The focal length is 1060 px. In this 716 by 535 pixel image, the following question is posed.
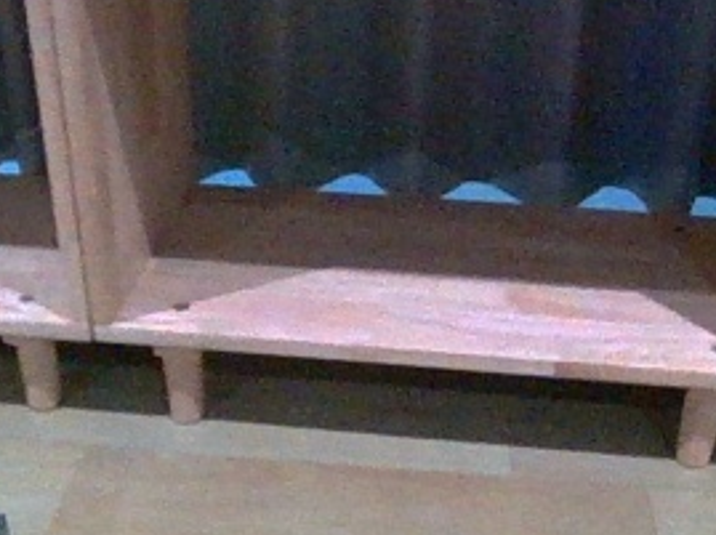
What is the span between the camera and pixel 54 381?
3.226 ft

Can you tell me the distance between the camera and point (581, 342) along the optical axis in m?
0.92

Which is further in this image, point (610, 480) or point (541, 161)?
point (541, 161)

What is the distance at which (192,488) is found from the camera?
915mm

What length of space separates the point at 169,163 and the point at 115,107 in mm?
146

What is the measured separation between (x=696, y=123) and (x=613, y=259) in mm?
174

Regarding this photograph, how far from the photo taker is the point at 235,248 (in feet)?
3.44

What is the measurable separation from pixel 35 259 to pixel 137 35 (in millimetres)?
244

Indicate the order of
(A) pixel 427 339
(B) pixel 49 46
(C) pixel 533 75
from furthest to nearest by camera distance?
(C) pixel 533 75, (A) pixel 427 339, (B) pixel 49 46

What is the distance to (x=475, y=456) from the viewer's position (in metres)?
0.95

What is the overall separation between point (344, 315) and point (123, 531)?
268mm

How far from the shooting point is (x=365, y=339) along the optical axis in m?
0.93

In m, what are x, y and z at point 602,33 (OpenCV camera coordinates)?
(0.248, -0.236, 1.085)

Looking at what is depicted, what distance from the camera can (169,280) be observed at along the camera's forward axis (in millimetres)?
999

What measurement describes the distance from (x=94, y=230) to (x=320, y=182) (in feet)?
1.20

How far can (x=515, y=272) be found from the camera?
1019 mm

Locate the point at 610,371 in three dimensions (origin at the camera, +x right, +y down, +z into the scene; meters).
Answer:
(0.213, 0.088, 0.891)

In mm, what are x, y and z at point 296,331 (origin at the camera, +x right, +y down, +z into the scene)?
(-54, 57, 936)

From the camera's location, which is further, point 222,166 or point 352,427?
point 222,166

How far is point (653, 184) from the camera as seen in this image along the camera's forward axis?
113.8cm

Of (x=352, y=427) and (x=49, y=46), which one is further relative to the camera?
(x=352, y=427)

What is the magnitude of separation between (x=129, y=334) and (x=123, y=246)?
8.1 centimetres

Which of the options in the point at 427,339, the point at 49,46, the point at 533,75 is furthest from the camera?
the point at 533,75
